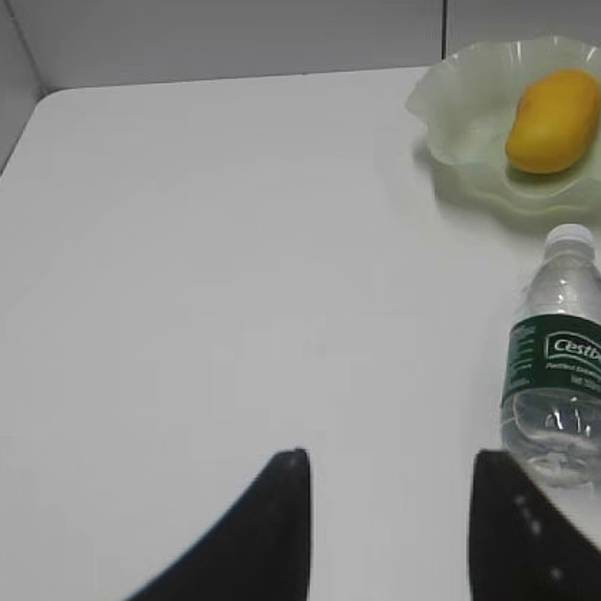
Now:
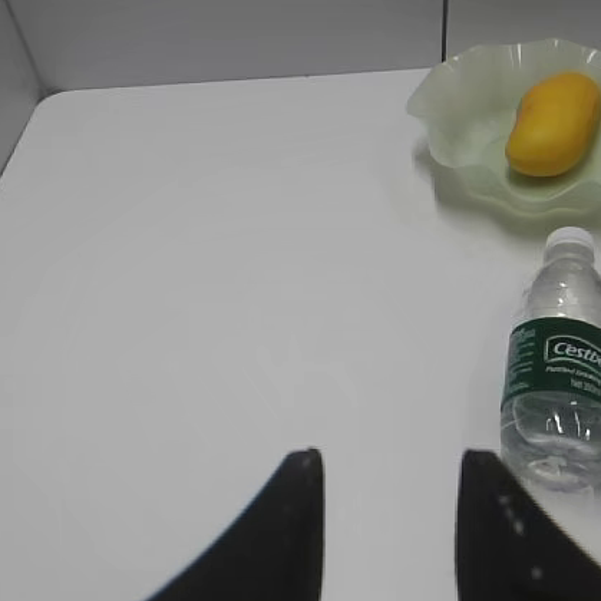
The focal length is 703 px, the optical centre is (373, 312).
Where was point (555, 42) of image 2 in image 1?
[555, 39]
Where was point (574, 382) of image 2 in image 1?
[574, 378]
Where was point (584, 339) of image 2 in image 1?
[584, 335]
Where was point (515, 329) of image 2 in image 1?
[515, 326]
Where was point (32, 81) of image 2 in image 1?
[32, 79]
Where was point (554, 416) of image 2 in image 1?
[554, 412]
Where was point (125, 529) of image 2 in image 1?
[126, 527]
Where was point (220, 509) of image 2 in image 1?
[221, 507]
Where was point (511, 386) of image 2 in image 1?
[511, 383]
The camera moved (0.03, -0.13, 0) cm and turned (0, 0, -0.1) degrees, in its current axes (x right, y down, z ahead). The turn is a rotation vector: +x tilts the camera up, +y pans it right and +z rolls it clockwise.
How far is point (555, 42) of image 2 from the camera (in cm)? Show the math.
In image 1: (555, 39)
Lens distortion: small
Without the rotation = (555, 39) rotated by (0, 0, 0.1) degrees = (555, 39)
Parallax in y = 39 - 42 = -3 px, too small to triangulate
Depth ≈ 61.7 cm
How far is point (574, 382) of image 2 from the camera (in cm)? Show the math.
In image 1: (574, 378)
Lens distortion: small
Without the rotation = (574, 378) rotated by (0, 0, 0.1) degrees = (574, 378)
Parallax in y = 378 - 382 = -4 px, too small to triangulate
Depth ≈ 34.9 cm
